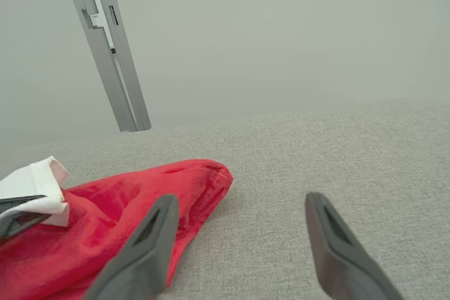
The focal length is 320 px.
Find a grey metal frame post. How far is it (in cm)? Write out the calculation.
Position in the image: (113, 58)
Opposite edges: (88, 42), (124, 30)
Size in the image = sqrt((124 - 88)**2 + (42 - 30)**2) = 38 px
True size ~ 8.1 cm
Distance = focal length * true size / size in the image = 320 * 8.1 / 38 = 68.2 cm
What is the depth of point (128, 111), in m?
0.746
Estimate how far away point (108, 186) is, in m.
0.246
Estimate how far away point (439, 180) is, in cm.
27.7
